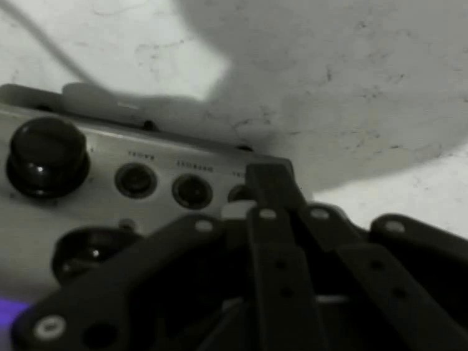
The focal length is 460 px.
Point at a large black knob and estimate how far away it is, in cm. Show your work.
Position in the image: (48, 156)
Edge pixels: (44, 198), (52, 117)
Apparent span = sqrt((52 - 44)^2 + (198 - 117)^2) = 81 px
Real span: about 3.1 cm
Depth = focal length * real span / apparent span = 460 * 3.1 / 81 = 17.6 cm
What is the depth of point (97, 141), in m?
0.190
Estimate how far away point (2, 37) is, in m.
0.183
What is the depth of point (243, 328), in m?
0.087
